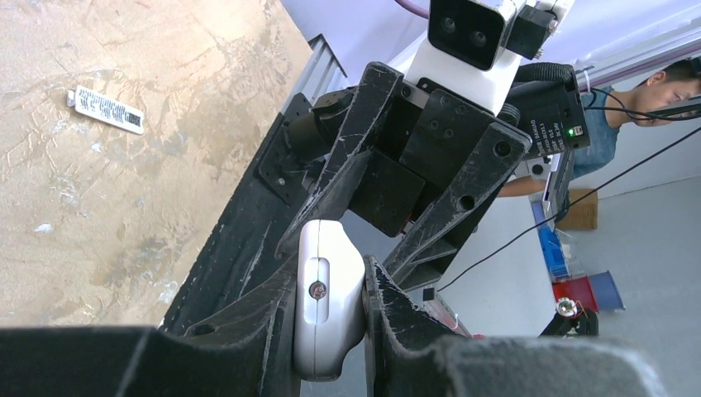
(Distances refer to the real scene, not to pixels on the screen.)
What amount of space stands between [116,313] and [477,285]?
2.589 meters

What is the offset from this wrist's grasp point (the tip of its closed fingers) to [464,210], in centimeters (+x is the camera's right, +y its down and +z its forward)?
(6.4, -2.0, 3.6)

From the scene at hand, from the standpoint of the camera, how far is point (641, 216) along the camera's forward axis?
2.575 meters

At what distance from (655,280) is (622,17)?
91.98 inches

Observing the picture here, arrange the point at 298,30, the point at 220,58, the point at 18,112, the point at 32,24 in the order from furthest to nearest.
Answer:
the point at 298,30, the point at 220,58, the point at 32,24, the point at 18,112

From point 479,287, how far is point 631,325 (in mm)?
914

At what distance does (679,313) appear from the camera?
2.105 metres

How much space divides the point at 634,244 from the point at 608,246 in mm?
151

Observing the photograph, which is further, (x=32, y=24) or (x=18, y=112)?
(x=32, y=24)

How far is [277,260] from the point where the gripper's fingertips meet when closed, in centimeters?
29.4

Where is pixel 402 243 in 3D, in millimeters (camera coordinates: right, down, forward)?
(24, 21, 182)

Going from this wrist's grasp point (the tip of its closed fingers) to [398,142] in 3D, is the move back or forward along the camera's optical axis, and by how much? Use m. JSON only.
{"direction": "forward", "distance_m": 0.071}

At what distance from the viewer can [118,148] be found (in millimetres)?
300

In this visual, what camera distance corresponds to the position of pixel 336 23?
68.3 cm

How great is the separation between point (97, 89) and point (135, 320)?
0.195 meters

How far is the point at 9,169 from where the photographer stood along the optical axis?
0.235 m

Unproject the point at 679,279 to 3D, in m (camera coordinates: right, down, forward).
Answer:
(2.034, 0.487, 2.206)

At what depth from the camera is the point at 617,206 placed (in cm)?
271.8

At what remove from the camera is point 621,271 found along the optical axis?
2418 mm

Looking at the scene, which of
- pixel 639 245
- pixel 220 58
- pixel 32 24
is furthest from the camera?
pixel 639 245

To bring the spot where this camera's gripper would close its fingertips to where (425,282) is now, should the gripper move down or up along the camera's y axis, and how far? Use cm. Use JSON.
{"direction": "down", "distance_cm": 2.4}

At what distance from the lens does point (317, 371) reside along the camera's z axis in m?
0.089

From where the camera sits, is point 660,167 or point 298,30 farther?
point 660,167

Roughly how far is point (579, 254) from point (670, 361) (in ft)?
2.749

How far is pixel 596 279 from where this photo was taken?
2.380m

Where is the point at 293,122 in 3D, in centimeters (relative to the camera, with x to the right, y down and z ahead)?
(-8.8, -11.0, 49.6)

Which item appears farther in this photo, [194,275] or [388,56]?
[388,56]
